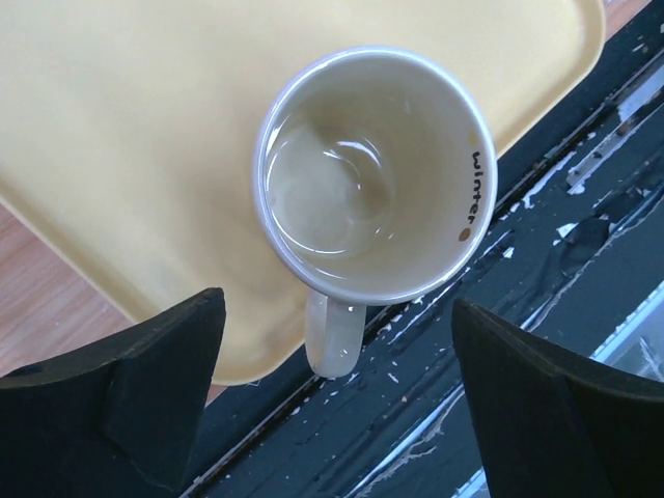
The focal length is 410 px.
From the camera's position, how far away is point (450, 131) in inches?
5.59

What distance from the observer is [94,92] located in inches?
7.36

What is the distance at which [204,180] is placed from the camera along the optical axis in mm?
203

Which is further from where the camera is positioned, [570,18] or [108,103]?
[570,18]

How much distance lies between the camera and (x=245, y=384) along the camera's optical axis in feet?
0.736

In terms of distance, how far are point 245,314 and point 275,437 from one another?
75 mm

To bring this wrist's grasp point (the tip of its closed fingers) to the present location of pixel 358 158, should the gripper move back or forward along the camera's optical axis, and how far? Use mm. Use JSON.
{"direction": "forward", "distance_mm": 64}

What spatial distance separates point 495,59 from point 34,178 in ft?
0.812

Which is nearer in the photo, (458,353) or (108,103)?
(458,353)

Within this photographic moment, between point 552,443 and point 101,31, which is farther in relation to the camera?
point 101,31

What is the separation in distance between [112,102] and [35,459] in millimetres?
175

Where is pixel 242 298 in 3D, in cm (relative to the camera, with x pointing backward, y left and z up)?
(-21.3, 5.1, -2.4)

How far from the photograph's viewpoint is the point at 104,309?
201mm

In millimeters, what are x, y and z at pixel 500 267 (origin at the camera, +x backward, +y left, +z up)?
(-248, -100, -9)

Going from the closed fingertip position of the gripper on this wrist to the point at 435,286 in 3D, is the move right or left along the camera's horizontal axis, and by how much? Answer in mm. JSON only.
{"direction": "right", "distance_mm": 32}

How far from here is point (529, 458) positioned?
0.285ft

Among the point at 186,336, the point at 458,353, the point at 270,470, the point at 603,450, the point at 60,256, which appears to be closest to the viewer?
the point at 603,450

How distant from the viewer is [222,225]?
0.207 meters

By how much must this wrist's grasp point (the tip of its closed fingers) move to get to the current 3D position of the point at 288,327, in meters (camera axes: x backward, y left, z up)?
(-0.069, 0.026, -0.022)

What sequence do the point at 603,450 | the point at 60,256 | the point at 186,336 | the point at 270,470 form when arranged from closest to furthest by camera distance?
the point at 603,450 → the point at 186,336 → the point at 60,256 → the point at 270,470

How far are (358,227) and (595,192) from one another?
16.2 cm

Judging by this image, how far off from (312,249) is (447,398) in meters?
0.126

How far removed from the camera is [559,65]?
238 millimetres

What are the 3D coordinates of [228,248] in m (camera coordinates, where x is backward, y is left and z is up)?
(-0.209, 0.056, 0.002)

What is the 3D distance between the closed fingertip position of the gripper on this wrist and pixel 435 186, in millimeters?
61

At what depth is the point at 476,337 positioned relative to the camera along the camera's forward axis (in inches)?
4.77

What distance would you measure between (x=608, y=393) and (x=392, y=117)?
12.6 centimetres
